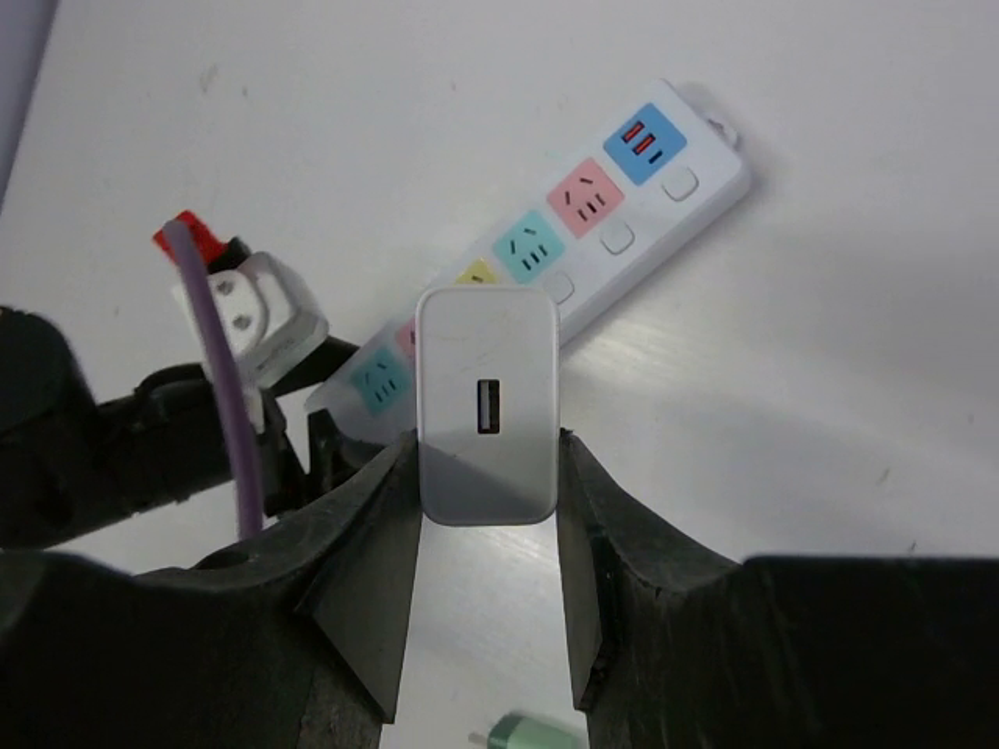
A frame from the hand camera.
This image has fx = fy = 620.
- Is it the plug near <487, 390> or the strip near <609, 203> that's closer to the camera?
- The plug.
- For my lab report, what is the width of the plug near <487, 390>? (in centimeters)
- 3.1 centimeters.
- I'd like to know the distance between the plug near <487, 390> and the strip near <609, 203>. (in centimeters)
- 23.2 centimeters.
